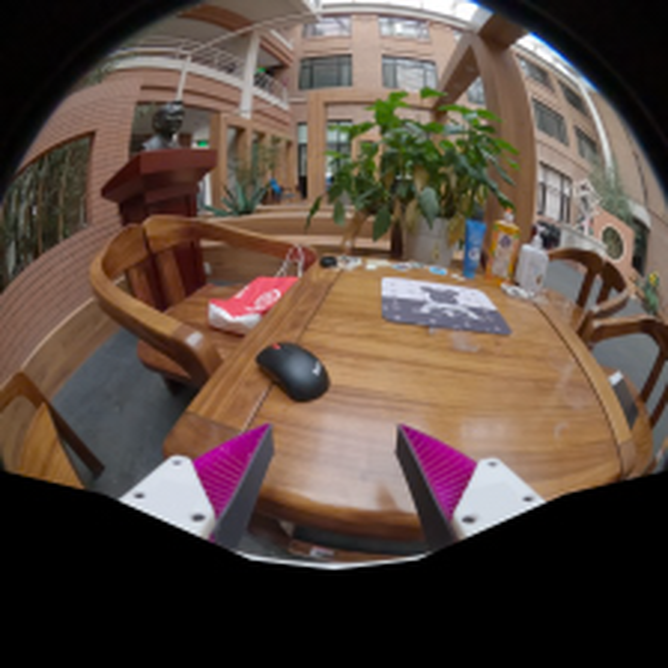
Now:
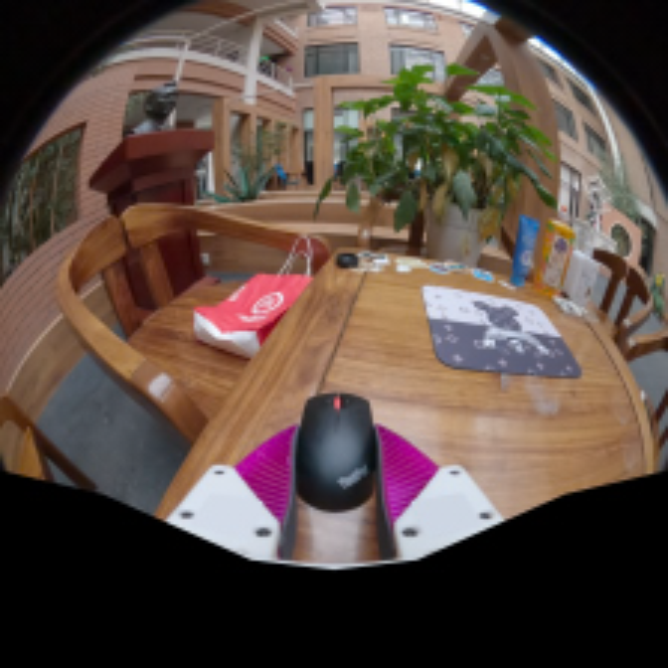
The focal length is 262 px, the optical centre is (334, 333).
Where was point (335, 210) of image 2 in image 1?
[324, 223]
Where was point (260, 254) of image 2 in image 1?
[258, 264]
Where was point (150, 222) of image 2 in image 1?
[167, 231]
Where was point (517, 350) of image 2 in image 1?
[448, 315]
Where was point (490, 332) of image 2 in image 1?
[428, 305]
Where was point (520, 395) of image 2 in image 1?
[443, 339]
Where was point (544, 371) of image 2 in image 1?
[470, 328]
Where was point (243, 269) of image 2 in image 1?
[241, 277]
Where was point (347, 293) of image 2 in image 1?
[326, 283]
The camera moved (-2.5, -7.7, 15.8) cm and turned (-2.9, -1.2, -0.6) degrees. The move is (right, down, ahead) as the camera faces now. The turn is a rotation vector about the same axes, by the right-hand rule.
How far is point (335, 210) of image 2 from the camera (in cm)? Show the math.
Match in image 1: (324, 223)
Lens distortion: too large to triangulate
Estimated depth: about 187.1 cm
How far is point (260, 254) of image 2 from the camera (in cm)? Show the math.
Match in image 1: (258, 264)
Lens distortion: small
Corrected for the turn = (258, 264) rotated by (2.9, 1.2, 0.6) degrees = (264, 249)
Parallax in y = 249 - 254 = -5 px, too small to triangulate
Estimated depth: about 173.4 cm
